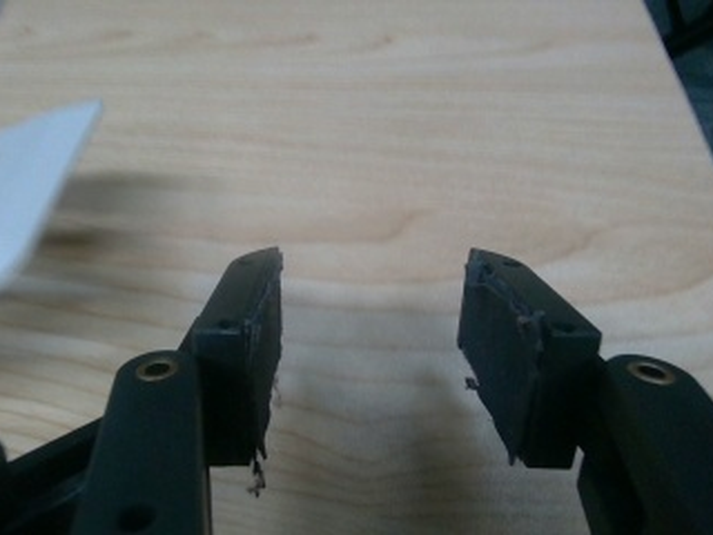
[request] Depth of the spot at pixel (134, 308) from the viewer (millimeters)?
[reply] The depth is 131 millimeters.
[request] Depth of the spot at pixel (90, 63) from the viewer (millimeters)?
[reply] The depth is 200 millimeters.
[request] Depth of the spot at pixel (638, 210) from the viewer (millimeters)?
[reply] The depth is 151 millimeters.
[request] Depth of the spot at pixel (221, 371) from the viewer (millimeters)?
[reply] The depth is 70 millimeters.
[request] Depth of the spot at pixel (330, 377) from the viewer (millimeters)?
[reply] The depth is 120 millimeters.
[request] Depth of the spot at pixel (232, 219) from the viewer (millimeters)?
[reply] The depth is 149 millimeters.
